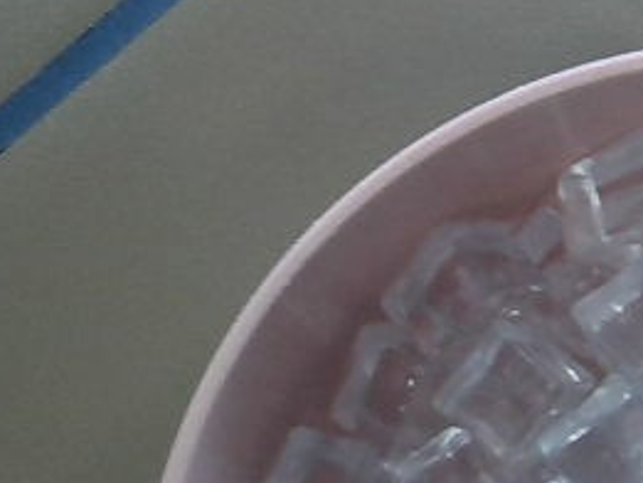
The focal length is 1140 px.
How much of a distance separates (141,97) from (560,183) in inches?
4.60

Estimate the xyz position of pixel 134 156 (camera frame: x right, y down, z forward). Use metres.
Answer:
(-0.048, -0.022, 0.294)

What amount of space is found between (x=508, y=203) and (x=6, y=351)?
0.136 m

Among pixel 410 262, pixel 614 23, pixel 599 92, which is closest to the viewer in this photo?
pixel 599 92

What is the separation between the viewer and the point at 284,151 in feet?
0.960

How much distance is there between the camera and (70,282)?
0.292 meters

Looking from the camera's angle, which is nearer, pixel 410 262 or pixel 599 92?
pixel 599 92

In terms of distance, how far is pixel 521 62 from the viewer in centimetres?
29.2

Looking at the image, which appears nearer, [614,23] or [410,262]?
[410,262]

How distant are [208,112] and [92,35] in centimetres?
3.7

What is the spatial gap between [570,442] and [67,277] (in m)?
0.136

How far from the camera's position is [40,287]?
0.292 m

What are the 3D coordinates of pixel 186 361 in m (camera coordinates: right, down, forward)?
(-0.034, 0.030, 0.288)

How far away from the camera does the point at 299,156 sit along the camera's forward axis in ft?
0.959

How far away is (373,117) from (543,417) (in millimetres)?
98

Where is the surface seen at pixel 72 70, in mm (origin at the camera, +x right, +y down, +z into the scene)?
(-65, -45, 298)

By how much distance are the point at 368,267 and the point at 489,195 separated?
0.031 meters

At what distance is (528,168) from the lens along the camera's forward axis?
22.5cm

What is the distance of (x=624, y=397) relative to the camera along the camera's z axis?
0.227m

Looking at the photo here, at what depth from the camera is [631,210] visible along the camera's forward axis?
0.231 meters

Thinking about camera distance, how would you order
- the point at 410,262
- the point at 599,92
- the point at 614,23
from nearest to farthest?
the point at 599,92
the point at 410,262
the point at 614,23

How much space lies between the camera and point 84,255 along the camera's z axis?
292mm
